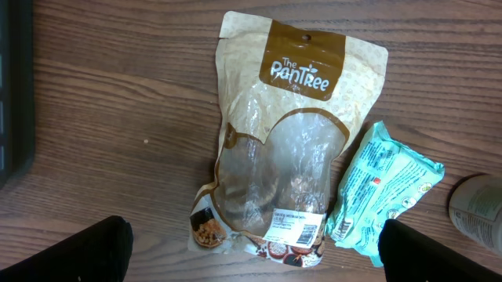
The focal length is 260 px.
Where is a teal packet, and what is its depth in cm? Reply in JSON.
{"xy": [391, 175], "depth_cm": 22.6}
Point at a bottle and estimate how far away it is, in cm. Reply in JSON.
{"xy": [474, 208], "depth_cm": 23.3}
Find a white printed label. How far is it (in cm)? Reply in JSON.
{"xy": [295, 225], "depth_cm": 22.9}
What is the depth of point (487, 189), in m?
0.234
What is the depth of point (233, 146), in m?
0.219
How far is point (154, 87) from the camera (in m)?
0.244
